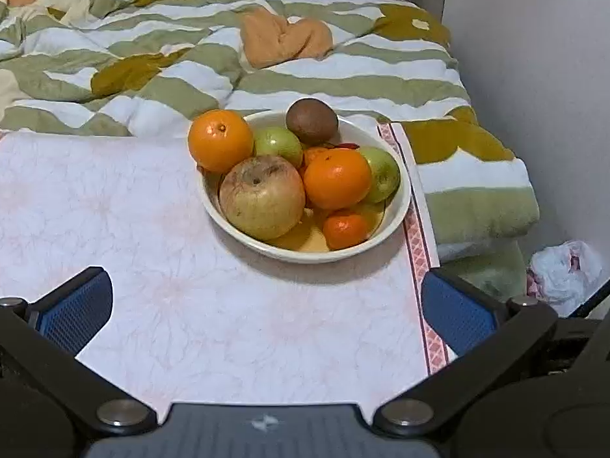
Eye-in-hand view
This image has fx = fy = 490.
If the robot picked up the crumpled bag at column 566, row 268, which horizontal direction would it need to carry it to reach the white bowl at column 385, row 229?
left
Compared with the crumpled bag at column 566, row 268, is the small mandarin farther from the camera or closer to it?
closer
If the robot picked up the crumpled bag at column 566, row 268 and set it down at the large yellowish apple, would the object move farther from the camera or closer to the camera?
closer
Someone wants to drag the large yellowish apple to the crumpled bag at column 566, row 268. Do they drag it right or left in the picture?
right
